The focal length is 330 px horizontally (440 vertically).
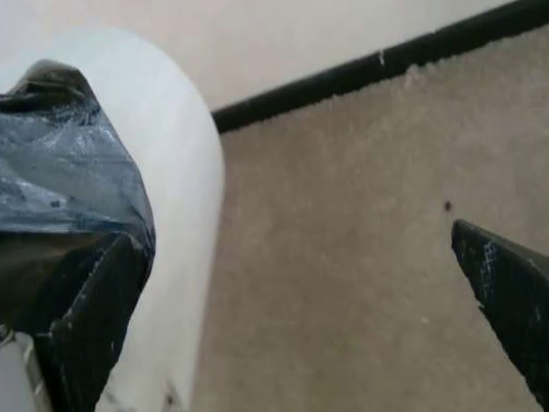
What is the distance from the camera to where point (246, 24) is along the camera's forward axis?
0.482m

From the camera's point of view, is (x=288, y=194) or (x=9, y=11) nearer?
(x=9, y=11)

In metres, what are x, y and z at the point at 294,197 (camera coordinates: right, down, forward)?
(0.035, -0.011, 0.585)

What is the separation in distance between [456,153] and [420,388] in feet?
0.864

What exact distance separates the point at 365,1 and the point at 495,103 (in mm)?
231

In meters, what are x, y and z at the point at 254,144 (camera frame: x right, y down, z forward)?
(-0.041, -0.089, 0.643)

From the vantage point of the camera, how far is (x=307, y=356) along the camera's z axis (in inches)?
19.97

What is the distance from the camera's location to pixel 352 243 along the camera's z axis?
0.529 meters

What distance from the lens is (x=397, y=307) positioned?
483 mm

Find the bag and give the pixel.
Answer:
(31,194)

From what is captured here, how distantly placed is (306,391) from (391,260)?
19.6 centimetres

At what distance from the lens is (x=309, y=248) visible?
1.808 feet

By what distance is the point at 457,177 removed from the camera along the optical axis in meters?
0.499

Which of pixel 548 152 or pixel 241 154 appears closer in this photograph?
pixel 548 152

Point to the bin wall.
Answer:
(180,224)

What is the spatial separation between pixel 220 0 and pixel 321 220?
29.4 centimetres

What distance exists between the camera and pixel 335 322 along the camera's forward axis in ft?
1.663

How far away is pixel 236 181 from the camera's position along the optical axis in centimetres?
63.7
